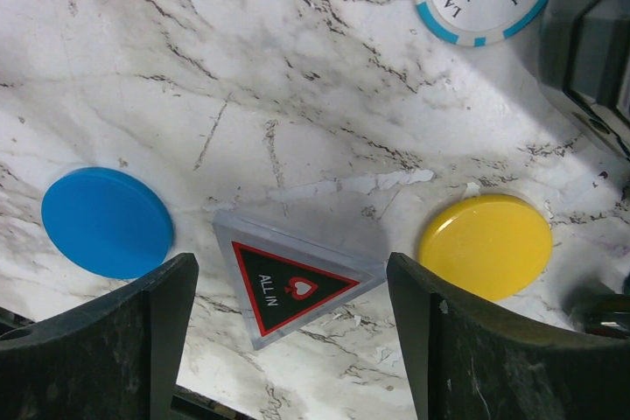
| the yellow button side-to-side offset | right: 7.5 cm |
